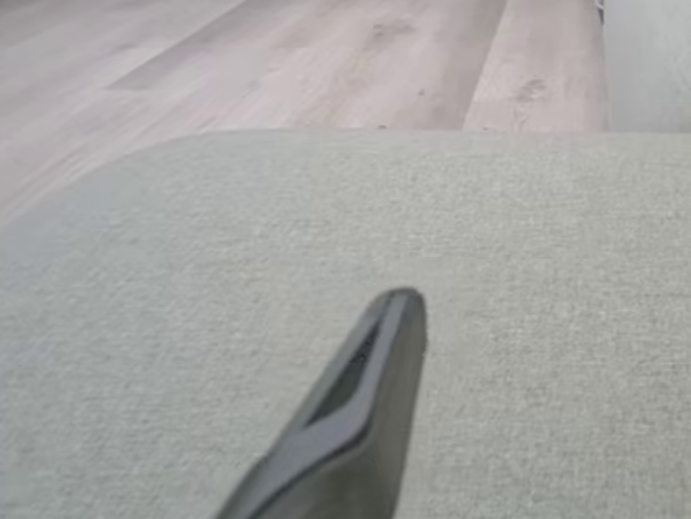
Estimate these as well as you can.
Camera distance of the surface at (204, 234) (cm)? approximately 37.4 cm
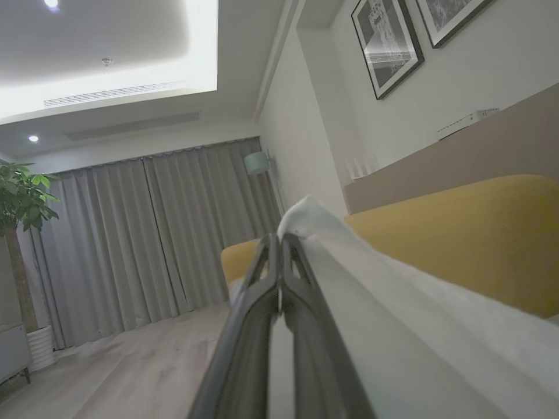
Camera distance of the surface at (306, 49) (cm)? approximately 215.4 cm
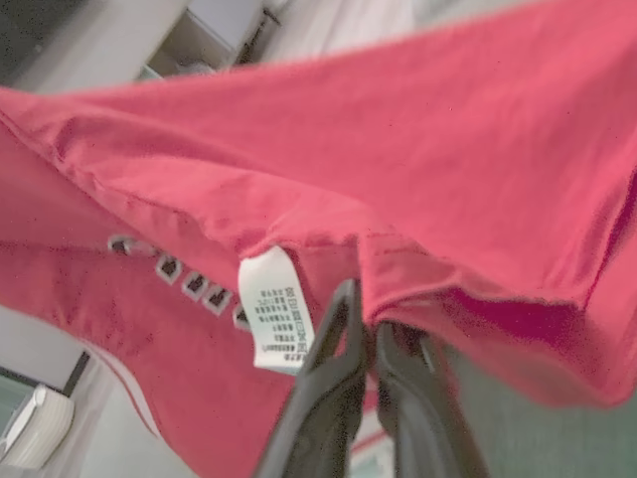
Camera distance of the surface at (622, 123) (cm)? approximately 18.1 cm
